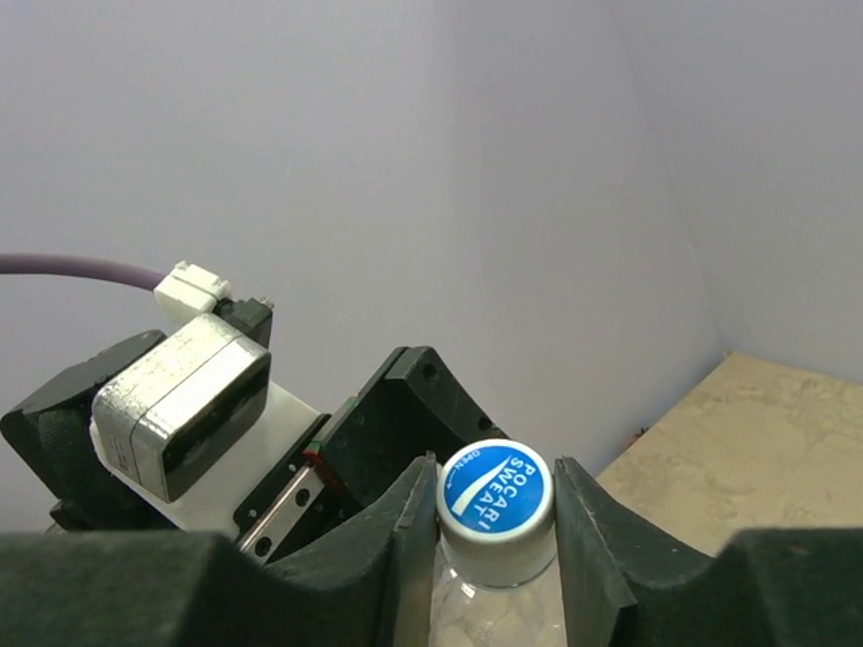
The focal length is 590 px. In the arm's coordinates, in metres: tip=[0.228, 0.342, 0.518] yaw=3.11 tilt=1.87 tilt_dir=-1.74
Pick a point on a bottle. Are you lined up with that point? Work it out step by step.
Bottle: at (502, 538)
Going straight down, the gripper lands: below the picture
Offset right in the picture ≈ 0.002 m
Offset up in the picture ≈ -0.023 m, after correcting for the viewing angle (in raw pixels, the point is above the landing spot)
Picture right, in the arm's axes = (cos(yaw), sin(yaw)) = (cos(3.11), sin(3.11)) = (-1.000, 0.032)
Picture up, in the arm's axes = (-sin(yaw), cos(yaw)) = (-0.032, -1.000)
Move = offset right * picture right + offset up * picture up = 0.002 * (-1.000, 0.032) + (-0.023) * (-0.032, -1.000) = (-0.001, 0.023) m
New position = tip + move = (0.228, 0.342) + (-0.001, 0.023) = (0.227, 0.365) m
Distance to move = sqrt((-0.001)^2 + 0.023^2) = 0.023 m
Lined up (within 0.02 m)? 0.023 >= 0.02, so no
